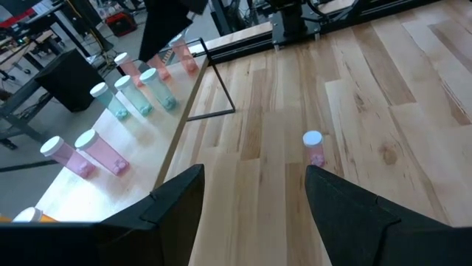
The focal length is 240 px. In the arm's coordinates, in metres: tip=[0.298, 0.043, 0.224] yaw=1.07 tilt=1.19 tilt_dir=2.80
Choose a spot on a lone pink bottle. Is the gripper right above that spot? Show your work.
Lone pink bottle: pixel (313, 148)
Spot straight below the gripper: below the image
Gap right in the image: about 0.033 m
Gap up in the image: about 0.169 m
Image right, in the arm's axes = (cos(yaw), sin(yaw)) = (cos(1.07), sin(1.07)) = (0.480, 0.877)
Image up, in the arm's axes = (-sin(yaw), cos(yaw)) = (-0.877, 0.480)
Move = gap right * image right + gap up * image up = 0.033 * (0.480, 0.877) + 0.169 * (-0.877, 0.480) = (-0.132, 0.110) m
Goal = tip + move = (0.298, 0.043) + (-0.132, 0.110) = (0.166, 0.153) m
Length of the move = sqrt((-0.132)^2 + 0.110^2) = 0.172 m
Lined up (within 0.02 m)? 0.172 >= 0.02, so no
